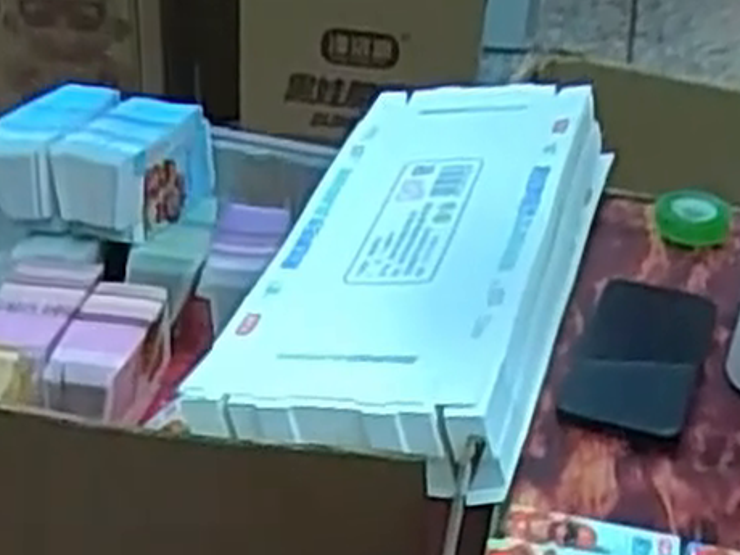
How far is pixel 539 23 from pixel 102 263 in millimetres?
1813

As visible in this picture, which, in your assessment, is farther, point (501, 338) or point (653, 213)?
point (653, 213)

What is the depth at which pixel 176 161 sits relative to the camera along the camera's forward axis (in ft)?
3.496

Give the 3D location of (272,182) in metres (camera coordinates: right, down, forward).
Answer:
(-0.083, -0.081, 1.123)

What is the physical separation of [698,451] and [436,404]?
0.171 metres

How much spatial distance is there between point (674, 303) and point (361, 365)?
246 millimetres

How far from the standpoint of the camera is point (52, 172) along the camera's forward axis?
102.3 cm

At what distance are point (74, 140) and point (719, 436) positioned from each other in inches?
21.12

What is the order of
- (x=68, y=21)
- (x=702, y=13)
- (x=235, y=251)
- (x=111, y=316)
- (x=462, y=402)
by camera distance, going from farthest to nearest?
(x=702, y=13) → (x=68, y=21) → (x=235, y=251) → (x=111, y=316) → (x=462, y=402)

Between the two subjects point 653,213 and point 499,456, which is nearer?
point 499,456

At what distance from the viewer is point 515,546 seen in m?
0.618

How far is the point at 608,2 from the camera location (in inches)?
108.96

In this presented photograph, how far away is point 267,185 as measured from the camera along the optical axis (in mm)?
1124

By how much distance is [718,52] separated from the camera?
2723 millimetres

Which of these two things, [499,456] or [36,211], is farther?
[36,211]

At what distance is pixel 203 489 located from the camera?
28.60 inches

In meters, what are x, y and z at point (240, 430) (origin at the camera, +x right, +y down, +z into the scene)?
(-0.075, 0.089, 0.749)

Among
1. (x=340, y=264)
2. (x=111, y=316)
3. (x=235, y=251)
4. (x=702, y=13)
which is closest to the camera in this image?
(x=340, y=264)

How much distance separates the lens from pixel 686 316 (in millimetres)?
867

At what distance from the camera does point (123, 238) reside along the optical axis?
105.5 centimetres

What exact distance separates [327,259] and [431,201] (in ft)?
0.302

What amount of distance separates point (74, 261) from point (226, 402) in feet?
1.135

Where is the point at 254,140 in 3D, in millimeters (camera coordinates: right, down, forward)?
(-99, -118, 1137)
